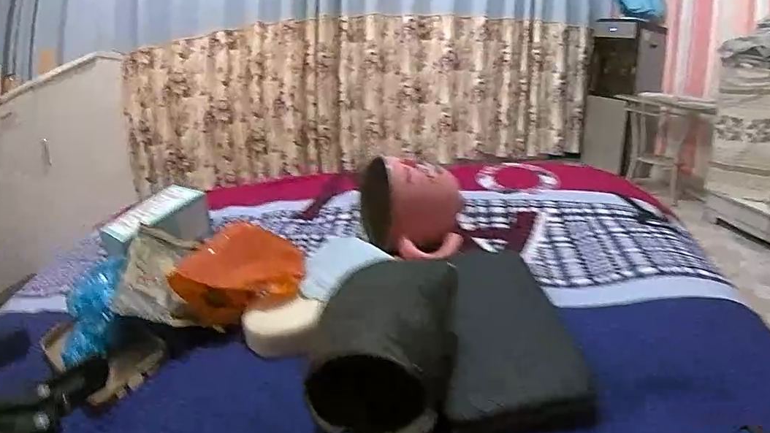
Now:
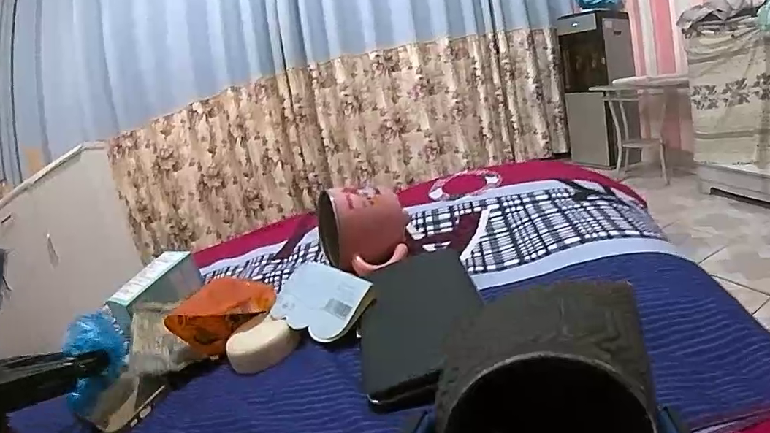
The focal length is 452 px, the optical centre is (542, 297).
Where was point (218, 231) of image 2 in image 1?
[216, 166]
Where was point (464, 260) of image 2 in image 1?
[529, 267]
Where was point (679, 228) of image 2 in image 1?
hidden
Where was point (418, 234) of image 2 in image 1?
[469, 225]
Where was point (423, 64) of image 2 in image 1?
[454, 38]
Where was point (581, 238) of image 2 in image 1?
[656, 269]
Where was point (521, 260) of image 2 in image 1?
[592, 280]
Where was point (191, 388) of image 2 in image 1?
[194, 361]
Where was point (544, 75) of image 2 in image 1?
[571, 73]
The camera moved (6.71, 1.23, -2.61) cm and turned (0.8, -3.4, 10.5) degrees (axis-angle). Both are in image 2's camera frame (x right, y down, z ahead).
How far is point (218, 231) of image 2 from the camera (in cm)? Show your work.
Same point in image 1: (216, 166)
Lens distortion: too large to triangulate
Estimated depth: about 191.3 cm
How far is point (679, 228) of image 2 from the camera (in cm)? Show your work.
Same point in image 1: hidden, so can't triangulate
Estimated depth: about 173.1 cm
